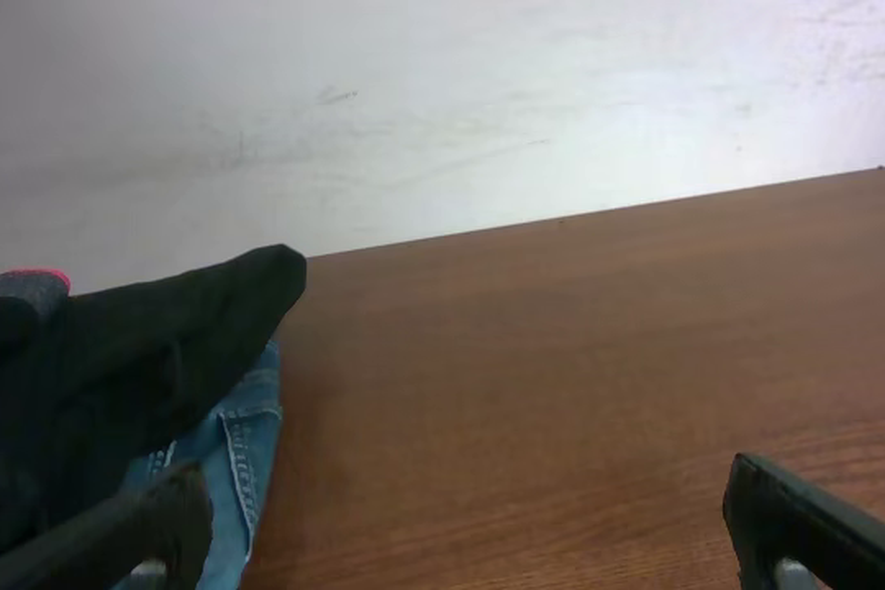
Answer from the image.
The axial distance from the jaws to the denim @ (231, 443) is 175 mm.
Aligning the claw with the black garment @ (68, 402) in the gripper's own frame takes 188 mm left and 80 mm down.
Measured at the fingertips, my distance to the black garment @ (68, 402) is 240 mm.
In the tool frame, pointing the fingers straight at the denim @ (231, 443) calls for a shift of 143 mm left and 146 mm down.
